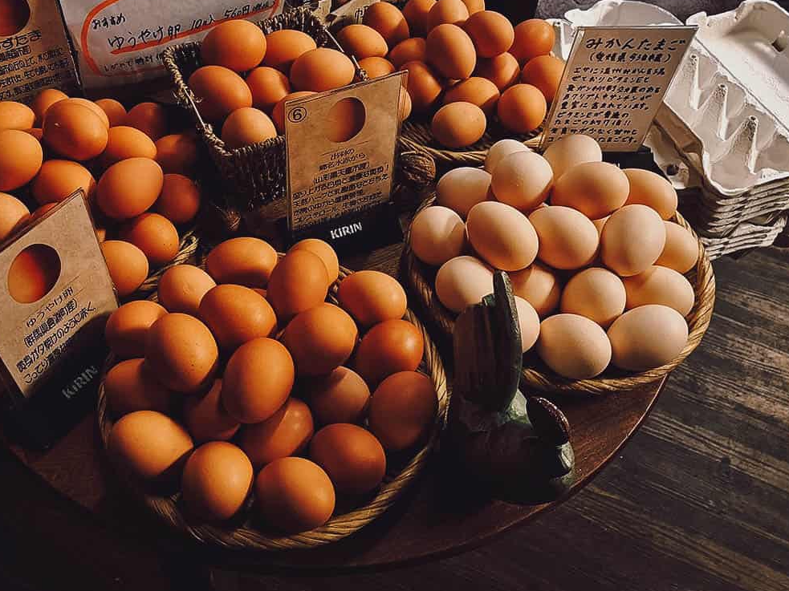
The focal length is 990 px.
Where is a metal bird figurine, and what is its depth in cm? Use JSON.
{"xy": [502, 409], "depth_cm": 68.2}
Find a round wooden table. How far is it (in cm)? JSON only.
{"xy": [376, 544], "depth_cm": 73.4}
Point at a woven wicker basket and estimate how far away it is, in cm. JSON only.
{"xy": [337, 520], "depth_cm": 70.5}
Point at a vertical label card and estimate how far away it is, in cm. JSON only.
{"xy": [38, 297], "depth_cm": 74.8}
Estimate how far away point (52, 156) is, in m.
0.889
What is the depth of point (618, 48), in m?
0.885
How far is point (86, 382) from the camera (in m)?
0.802
